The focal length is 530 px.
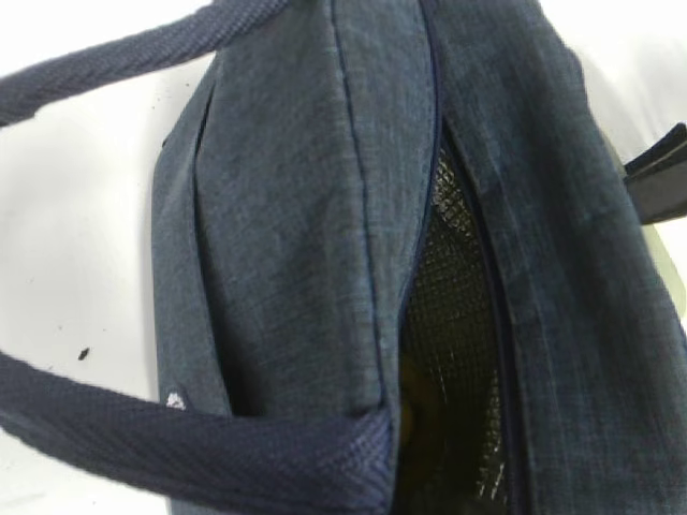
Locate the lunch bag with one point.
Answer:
(322, 268)

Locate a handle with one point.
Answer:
(193, 451)

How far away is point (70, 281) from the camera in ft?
0.839
